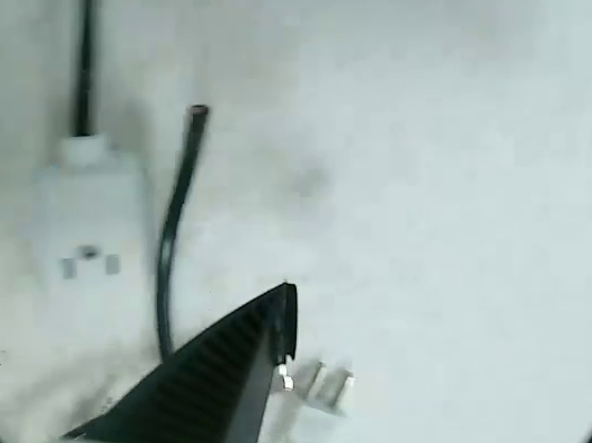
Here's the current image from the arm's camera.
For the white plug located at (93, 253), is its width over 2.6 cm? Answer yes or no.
yes
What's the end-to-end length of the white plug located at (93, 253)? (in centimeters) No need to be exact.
7 cm or so.
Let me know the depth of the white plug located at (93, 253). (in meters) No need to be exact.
That's 0.17 m.
